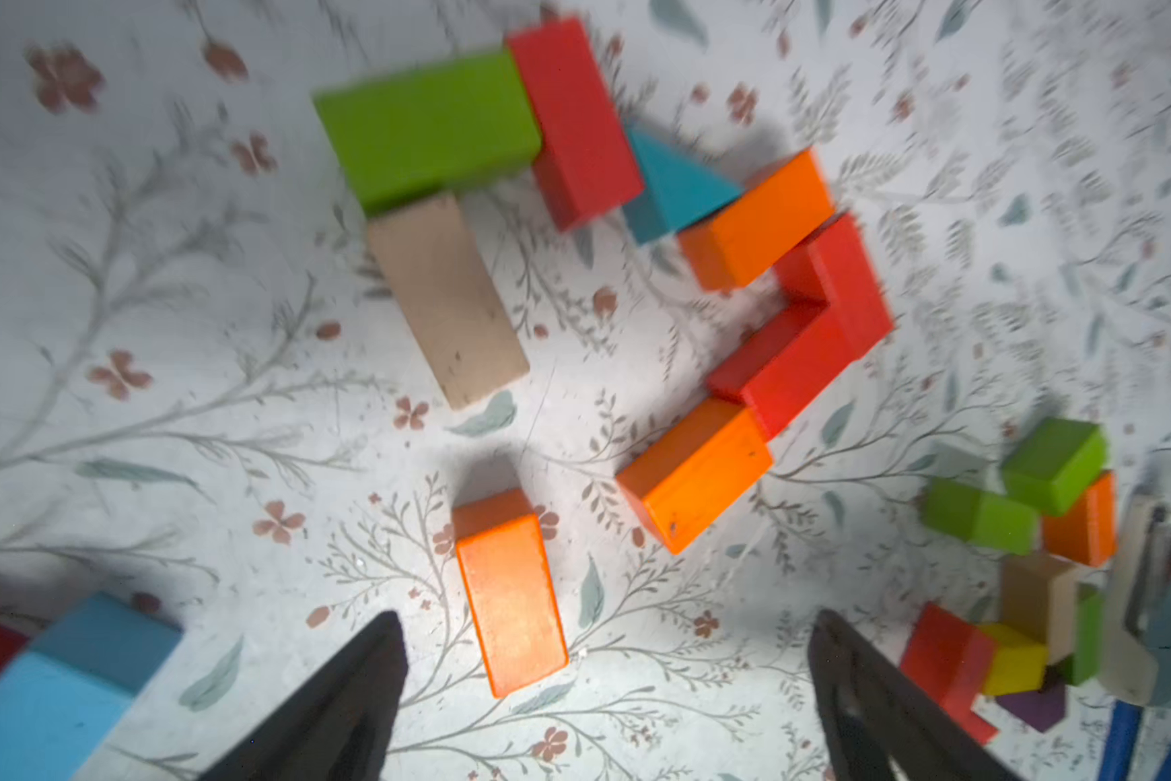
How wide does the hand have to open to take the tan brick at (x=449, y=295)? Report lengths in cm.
2.9 cm
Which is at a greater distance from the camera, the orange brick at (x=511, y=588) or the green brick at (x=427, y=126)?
the orange brick
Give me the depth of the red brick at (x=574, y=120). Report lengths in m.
0.154 m
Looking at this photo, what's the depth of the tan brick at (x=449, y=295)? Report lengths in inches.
5.6 in
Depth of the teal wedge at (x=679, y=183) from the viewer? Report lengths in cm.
17.0 cm
